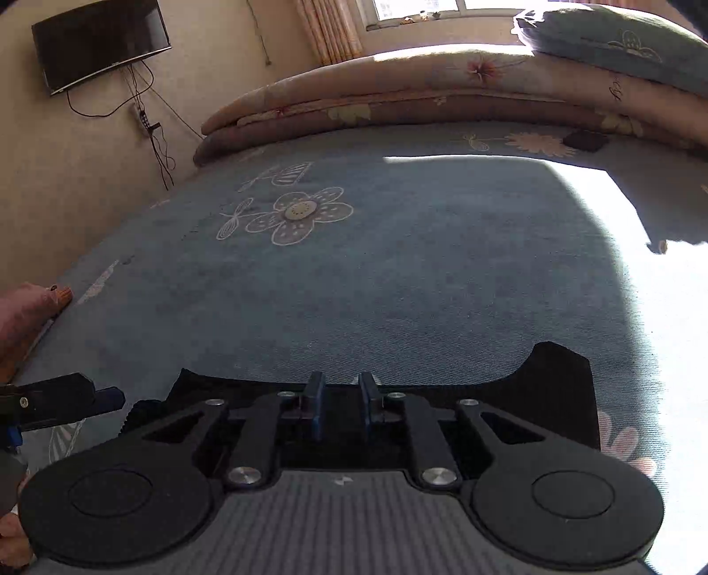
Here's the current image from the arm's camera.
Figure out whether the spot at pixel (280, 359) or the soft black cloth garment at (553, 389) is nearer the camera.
the soft black cloth garment at (553, 389)
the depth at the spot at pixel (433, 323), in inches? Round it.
10in
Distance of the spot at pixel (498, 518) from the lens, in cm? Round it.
4cm
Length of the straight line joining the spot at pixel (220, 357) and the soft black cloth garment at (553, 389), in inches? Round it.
11in
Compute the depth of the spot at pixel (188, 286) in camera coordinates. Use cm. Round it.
42cm
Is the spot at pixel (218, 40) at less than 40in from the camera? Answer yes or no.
no
